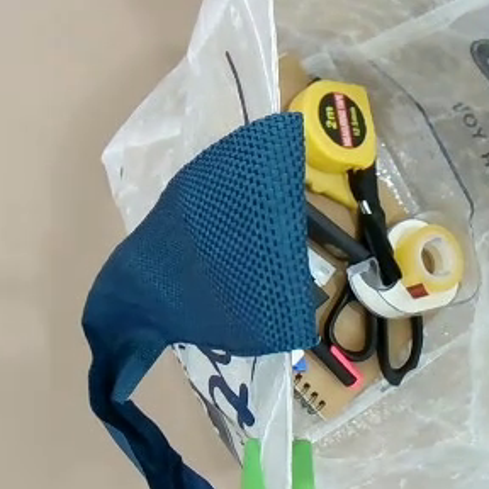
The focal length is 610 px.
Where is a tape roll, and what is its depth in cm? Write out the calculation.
Pixel: (425, 252)
Opposite edges: (421, 228), (439, 292)
Apparent size = √((439 − 421)² + (292 − 228)²) = 66 px
Actual size ≈ 3.3 cm
Distance = focal length × actual size / apparent size = 610 × 3.3 / 66 = 30.5 cm
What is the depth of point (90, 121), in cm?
36.6
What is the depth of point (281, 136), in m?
0.095
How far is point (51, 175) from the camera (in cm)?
36.2
